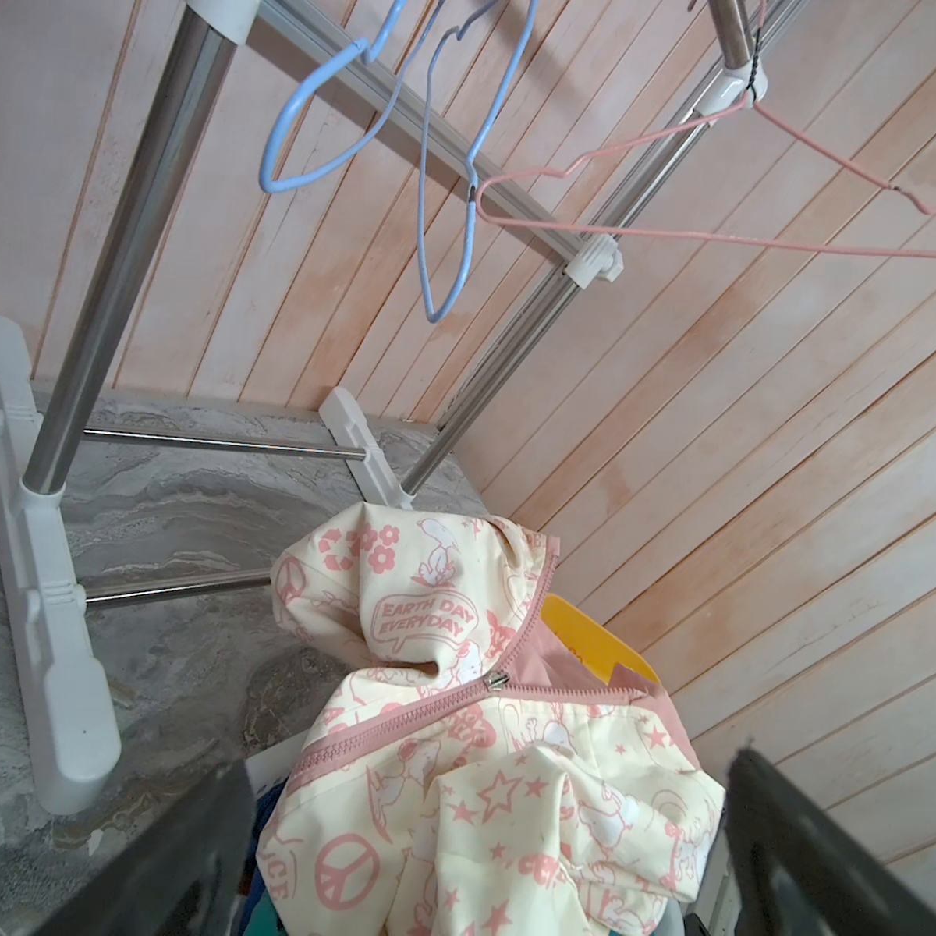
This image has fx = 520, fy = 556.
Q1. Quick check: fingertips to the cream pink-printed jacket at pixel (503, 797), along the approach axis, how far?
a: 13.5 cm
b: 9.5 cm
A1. b

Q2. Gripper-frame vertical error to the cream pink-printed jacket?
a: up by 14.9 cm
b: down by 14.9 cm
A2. b

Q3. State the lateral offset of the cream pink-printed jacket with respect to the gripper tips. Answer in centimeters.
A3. right by 0.7 cm

